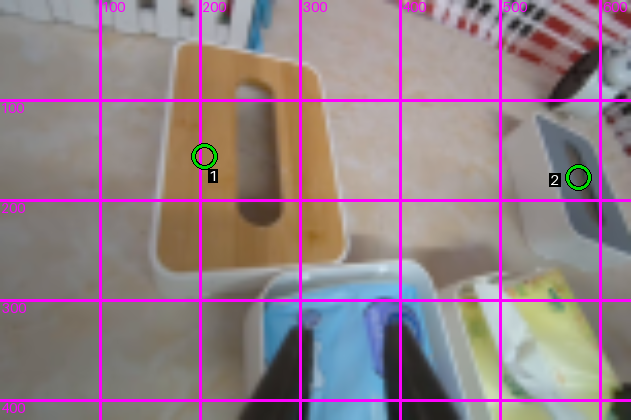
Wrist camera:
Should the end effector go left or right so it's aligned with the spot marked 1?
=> left
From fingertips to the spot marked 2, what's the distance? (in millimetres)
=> 445 mm
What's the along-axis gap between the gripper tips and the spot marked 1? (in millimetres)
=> 130 mm
